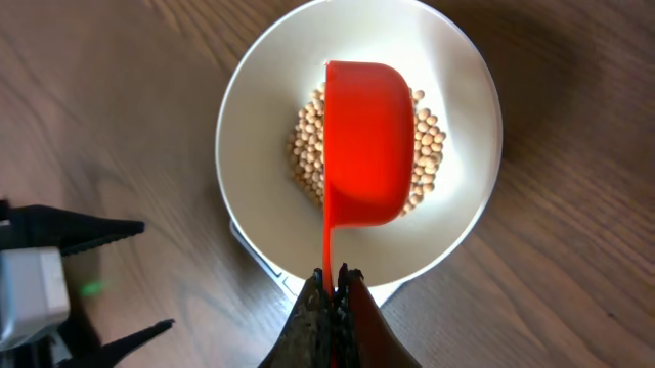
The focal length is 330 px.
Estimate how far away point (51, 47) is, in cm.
46.3
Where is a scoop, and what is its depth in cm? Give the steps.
Pixel: (369, 110)
Edge pixels: (324, 178), (409, 179)
Size in pixels = √((409 − 324)² + (179 − 178)²) = 85 px
True size ≈ 2.6 cm
Depth = focal length × true size / size in pixels = 330 × 2.6 / 85 = 10.1 cm
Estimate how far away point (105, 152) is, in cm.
41.7
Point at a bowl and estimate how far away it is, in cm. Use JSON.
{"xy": [392, 32], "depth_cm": 19.9}
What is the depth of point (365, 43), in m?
0.219
